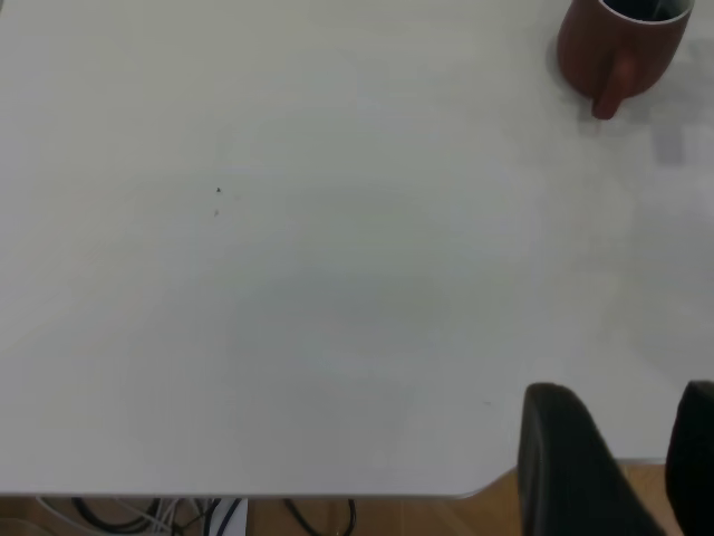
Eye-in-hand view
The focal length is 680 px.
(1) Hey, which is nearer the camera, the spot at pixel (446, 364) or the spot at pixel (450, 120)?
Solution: the spot at pixel (446, 364)
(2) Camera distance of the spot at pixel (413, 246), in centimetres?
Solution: 51.5 cm
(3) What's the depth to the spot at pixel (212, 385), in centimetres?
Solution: 46.6 cm
